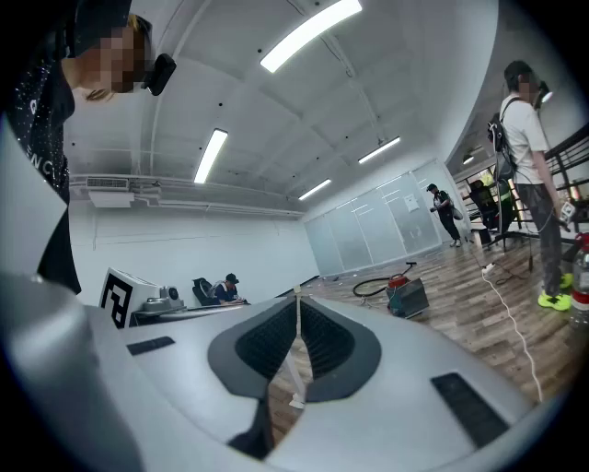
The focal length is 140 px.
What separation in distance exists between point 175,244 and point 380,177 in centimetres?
637.0

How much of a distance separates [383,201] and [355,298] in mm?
3402

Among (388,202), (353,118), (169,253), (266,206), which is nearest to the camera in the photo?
(169,253)

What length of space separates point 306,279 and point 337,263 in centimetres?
138.3

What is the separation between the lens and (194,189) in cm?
337.9

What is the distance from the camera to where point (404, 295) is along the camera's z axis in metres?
1.217

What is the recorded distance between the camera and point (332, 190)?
5.310 m

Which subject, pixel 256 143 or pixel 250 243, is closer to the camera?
pixel 256 143

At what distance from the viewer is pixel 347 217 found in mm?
5010

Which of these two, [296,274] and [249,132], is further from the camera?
[296,274]

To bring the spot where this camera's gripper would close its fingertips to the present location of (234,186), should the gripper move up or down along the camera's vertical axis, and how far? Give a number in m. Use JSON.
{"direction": "up", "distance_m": 1.222}

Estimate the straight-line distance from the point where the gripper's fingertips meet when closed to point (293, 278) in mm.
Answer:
5123

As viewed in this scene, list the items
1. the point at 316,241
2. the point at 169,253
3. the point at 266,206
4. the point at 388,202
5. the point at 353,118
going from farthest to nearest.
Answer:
the point at 316,241
the point at 266,206
the point at 388,202
the point at 353,118
the point at 169,253

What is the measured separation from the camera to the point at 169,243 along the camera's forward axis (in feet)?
8.785

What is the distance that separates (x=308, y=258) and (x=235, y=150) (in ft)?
15.535

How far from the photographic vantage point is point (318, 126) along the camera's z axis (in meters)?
3.057

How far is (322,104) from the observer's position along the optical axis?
2.439 metres

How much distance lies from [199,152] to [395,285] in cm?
448.4

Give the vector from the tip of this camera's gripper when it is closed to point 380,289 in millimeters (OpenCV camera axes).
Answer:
(1479, 942, 2006)

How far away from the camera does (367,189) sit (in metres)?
4.450

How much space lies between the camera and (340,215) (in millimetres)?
5159

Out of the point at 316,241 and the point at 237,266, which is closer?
the point at 237,266

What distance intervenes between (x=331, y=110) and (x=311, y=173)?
7.273 feet

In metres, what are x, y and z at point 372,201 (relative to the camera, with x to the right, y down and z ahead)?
(2.621, -1.087, 4.387)

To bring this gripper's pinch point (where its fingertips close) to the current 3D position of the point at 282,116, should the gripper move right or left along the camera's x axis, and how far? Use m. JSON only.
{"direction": "left", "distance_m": 0.310}

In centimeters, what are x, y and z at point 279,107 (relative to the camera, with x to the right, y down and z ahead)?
(-35.6, -263.4, 232.0)

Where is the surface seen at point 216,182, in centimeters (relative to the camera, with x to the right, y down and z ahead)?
(-252.1, -161.3, 391.5)
